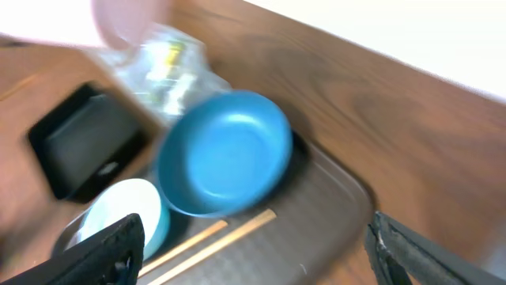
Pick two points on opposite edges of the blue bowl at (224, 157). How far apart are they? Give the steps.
Actual span ≈ 20.1 cm
Edge pixels: (161, 192), (286, 119)
Span in the image = √((286 - 161)² + (192 - 119)²) = 145 px
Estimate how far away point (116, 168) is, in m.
0.450
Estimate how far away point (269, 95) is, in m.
0.455
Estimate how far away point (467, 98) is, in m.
0.346
